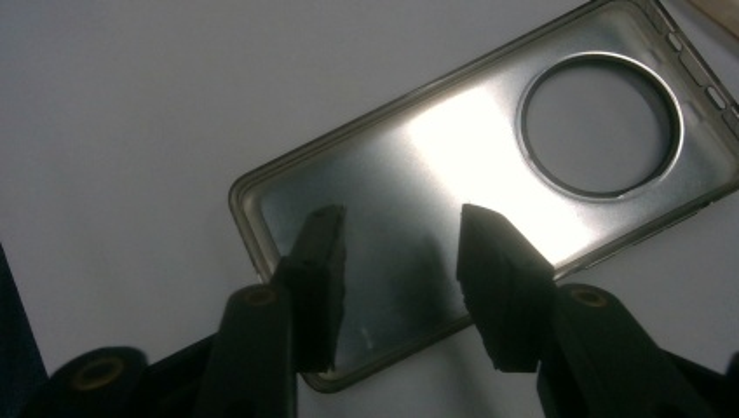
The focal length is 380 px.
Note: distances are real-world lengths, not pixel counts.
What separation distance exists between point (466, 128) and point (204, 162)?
100 mm

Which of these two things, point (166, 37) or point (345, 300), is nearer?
point (345, 300)

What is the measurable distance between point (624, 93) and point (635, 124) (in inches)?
0.49

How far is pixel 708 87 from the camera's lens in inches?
5.40

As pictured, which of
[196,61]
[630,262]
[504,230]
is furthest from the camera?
[196,61]

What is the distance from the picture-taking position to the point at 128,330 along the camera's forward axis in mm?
138

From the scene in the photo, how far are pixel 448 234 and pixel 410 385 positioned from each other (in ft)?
0.18

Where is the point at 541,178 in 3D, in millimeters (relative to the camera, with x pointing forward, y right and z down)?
(136, 62, -11)

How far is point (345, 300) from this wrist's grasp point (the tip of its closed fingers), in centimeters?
3.8

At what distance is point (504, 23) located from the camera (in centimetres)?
14.7

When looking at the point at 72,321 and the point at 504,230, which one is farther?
the point at 72,321

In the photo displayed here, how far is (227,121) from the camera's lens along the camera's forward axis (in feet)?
0.49

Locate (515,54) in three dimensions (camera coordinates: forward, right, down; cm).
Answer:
(14.4, 5.6, -5.9)

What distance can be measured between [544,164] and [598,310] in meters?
0.08

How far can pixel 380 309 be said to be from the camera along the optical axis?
0.13m

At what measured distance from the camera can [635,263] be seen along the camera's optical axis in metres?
0.13

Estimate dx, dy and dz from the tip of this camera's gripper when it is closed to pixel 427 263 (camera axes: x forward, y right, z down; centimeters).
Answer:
(2.2, 1.2, 1.3)

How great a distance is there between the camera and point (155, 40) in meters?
0.15

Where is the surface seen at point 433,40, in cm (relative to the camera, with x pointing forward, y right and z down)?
(14.8, 2.5, -6.6)

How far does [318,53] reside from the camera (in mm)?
150

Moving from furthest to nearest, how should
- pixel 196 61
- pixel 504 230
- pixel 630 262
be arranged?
pixel 196 61
pixel 630 262
pixel 504 230

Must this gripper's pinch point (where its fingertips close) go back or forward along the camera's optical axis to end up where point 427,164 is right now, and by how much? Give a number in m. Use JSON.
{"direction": "forward", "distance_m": 0.027}

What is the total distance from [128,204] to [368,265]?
0.315ft

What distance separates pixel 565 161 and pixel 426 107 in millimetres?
54

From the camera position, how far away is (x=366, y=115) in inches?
5.69

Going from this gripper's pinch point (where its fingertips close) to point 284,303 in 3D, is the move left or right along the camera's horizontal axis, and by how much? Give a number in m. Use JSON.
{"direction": "left", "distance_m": 0.023}

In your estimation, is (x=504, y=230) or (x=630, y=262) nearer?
(x=504, y=230)
